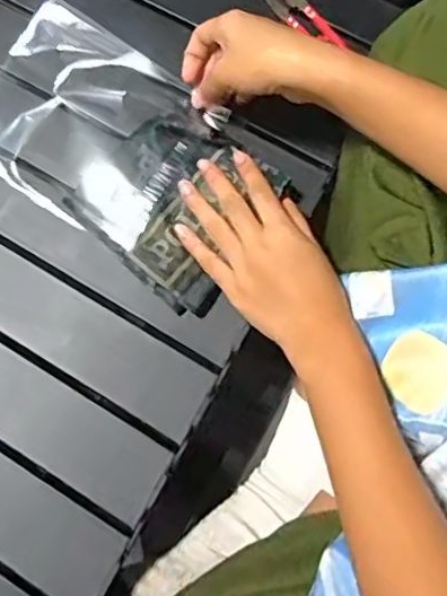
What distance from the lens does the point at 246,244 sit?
1.464 ft

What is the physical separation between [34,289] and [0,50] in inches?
8.17

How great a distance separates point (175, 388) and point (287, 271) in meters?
0.12

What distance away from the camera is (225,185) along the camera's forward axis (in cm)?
46.1

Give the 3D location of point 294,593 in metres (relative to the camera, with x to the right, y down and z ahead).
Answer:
(0.042, 0.172, 0.425)

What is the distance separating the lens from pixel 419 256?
428 mm

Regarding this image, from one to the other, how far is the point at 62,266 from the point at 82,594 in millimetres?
212

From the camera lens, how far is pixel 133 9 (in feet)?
1.67

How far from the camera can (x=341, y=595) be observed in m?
0.42

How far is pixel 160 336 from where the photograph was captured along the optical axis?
1.542 ft

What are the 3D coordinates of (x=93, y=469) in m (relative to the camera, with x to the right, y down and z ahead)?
(-0.088, 0.111, 0.453)

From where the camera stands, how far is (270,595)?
16.67 inches

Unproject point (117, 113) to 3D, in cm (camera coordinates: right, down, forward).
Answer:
(-8.4, -14.7, 48.4)

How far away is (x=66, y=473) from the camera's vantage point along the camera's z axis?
1.489ft

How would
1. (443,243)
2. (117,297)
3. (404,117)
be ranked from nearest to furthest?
(404,117)
(443,243)
(117,297)

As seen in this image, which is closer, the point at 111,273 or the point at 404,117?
the point at 404,117

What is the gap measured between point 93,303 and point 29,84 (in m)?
0.19

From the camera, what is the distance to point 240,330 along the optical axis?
470 mm

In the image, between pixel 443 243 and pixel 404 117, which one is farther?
pixel 443 243

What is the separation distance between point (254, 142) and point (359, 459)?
239mm

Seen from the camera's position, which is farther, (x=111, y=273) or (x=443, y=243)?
(x=111, y=273)

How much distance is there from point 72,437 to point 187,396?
3.26 inches

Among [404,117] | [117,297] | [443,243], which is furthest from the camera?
[117,297]
